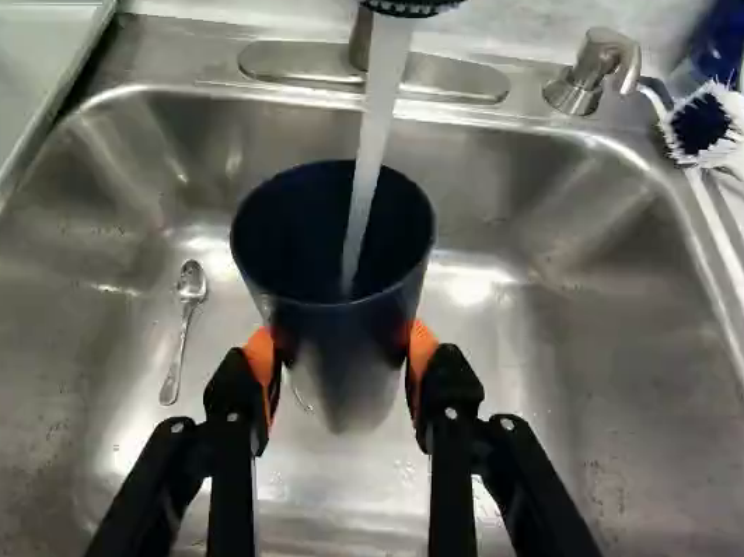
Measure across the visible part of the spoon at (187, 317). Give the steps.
True span ≈ 16.8 cm
Edges: (174, 402), (196, 262)
Span in the image = √((196 − 174)² + (402 − 262)²) = 142 px
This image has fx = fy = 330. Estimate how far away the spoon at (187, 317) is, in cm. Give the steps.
Distance = focal length × true span / span in the image = 330 × 16.8 / 142 = 39.0 cm
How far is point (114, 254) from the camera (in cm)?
34.7
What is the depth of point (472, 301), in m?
0.445
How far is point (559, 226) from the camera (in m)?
0.374
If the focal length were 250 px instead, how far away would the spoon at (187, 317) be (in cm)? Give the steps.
Distance = focal length × true span / span in the image = 250 × 16.8 / 142 = 29.6 cm
